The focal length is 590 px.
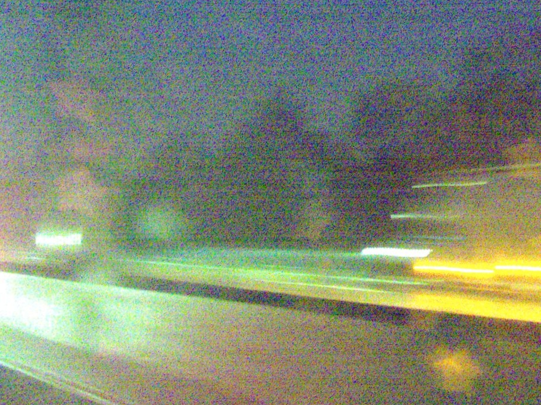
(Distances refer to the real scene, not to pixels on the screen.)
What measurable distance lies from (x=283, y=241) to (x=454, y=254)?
29296 millimetres

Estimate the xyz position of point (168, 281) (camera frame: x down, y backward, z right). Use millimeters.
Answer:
(1080, -8667, -1394)

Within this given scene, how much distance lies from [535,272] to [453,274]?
8.46 feet

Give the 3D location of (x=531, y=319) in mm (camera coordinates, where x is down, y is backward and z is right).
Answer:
(2963, -14663, 6795)

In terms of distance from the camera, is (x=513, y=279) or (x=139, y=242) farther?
(x=139, y=242)

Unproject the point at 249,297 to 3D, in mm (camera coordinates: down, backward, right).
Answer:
(2442, -15977, -512)

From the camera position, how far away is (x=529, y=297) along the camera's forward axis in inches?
584

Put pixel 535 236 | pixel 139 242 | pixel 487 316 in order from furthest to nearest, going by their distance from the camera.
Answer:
1. pixel 139 242
2. pixel 487 316
3. pixel 535 236

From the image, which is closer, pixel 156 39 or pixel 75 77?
pixel 156 39

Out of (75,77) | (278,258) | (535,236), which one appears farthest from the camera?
(278,258)

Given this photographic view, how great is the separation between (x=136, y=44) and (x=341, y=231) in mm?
42070

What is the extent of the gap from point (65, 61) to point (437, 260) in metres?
16.4

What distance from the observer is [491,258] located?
15.9 m

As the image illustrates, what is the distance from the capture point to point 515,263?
15269 mm

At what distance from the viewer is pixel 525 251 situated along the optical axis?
49.1 ft

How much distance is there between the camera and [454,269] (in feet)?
55.2

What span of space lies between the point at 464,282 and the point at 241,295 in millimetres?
6368

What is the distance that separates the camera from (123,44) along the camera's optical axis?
1.91 m

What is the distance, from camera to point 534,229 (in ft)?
48.1

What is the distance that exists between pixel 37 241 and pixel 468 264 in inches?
2693

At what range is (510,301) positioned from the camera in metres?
15.1

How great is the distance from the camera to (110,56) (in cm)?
171

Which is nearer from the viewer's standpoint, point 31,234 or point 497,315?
point 497,315
